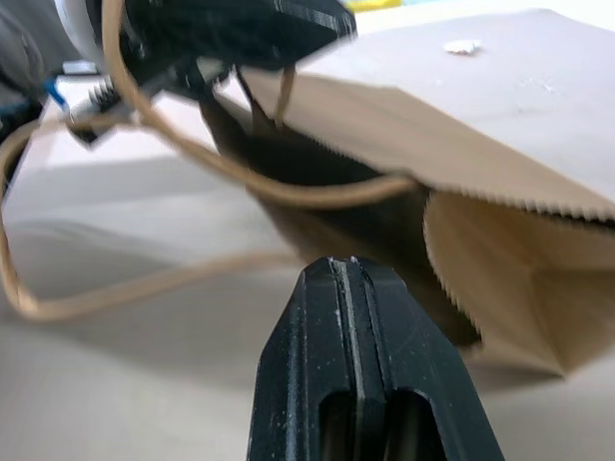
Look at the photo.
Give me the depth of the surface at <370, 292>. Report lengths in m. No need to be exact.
0.07 m
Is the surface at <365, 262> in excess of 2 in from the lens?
Yes
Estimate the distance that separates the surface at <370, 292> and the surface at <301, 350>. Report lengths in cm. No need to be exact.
2 cm
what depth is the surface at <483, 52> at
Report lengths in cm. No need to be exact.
48 cm
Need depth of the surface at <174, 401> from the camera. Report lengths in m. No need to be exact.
0.17 m
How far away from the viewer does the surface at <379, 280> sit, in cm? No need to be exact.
7 cm
